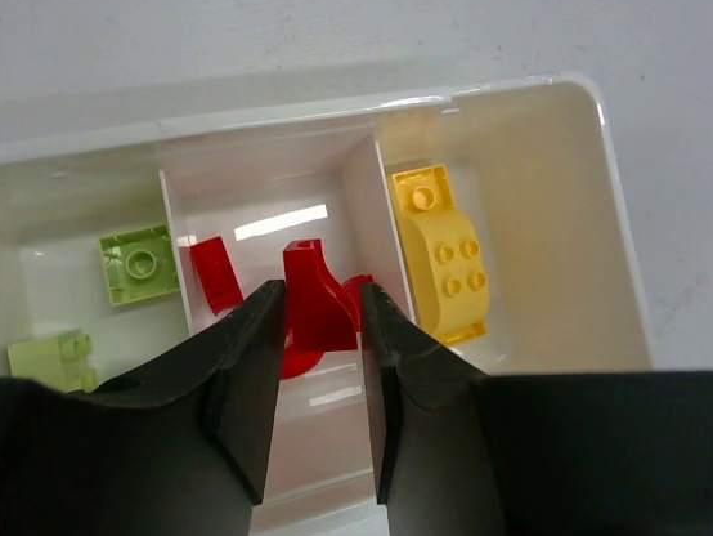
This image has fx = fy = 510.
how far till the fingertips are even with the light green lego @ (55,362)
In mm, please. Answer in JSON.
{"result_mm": 8}
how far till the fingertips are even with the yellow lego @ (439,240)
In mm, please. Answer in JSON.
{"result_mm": 72}
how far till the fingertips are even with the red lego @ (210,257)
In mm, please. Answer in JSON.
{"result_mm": 62}
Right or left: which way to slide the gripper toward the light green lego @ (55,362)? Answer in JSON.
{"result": "left"}
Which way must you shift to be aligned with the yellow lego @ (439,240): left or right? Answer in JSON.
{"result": "right"}
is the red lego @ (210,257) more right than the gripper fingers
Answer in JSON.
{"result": false}
